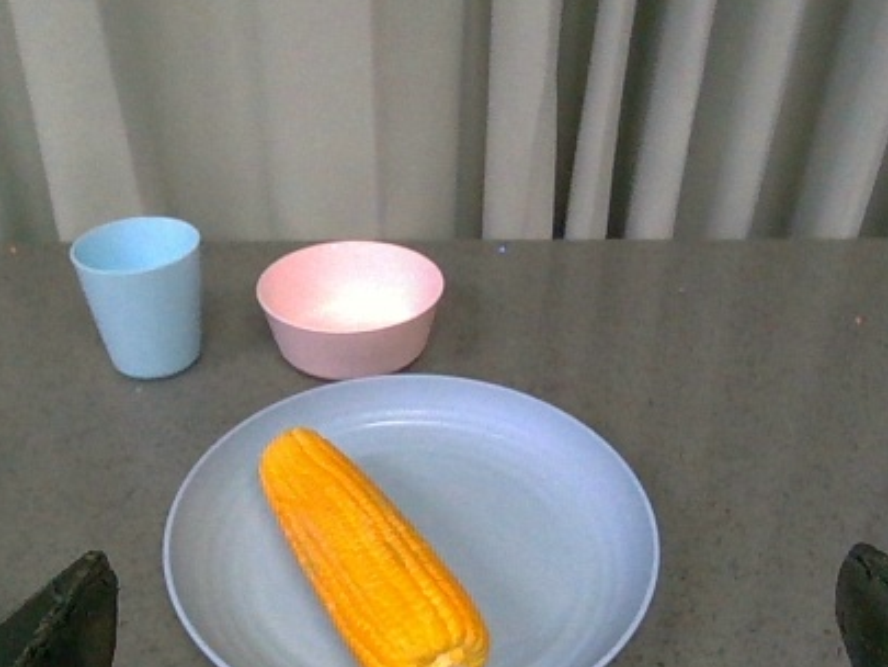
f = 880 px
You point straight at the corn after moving 0.8cm to the left and 17.7cm down.
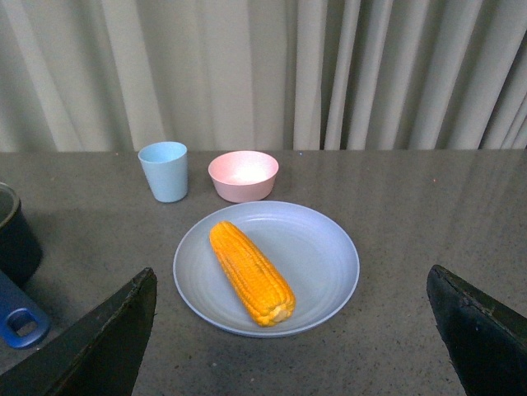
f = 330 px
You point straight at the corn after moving 1.0cm to the left and 17.7cm down.
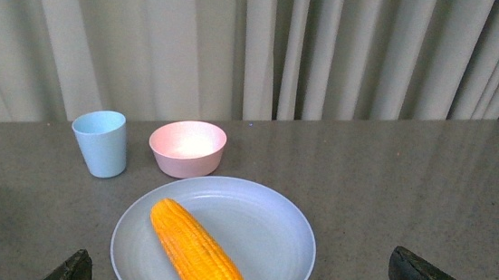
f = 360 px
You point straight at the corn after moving 0.8cm to the left and 17.7cm down.
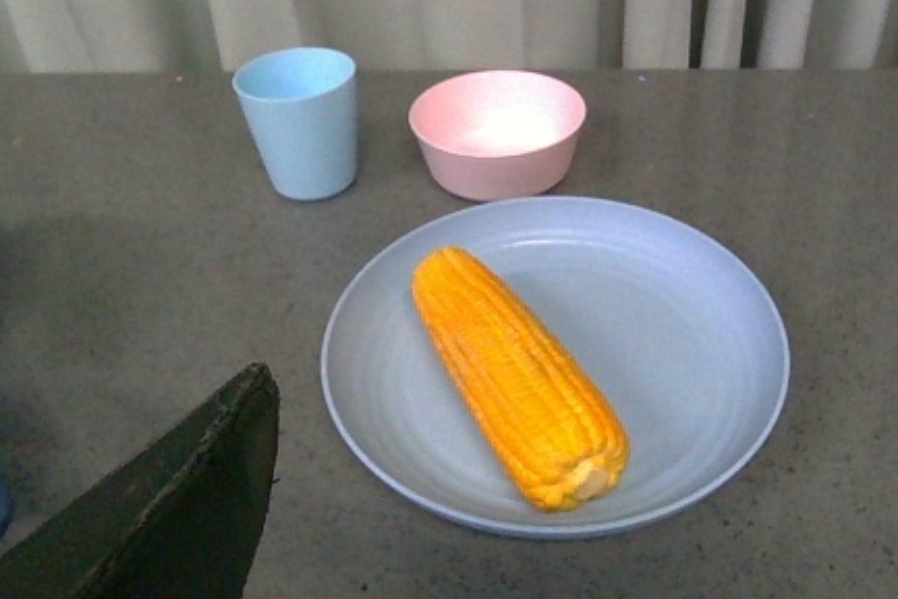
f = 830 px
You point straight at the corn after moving 1.0cm to the left and 17.8cm down.
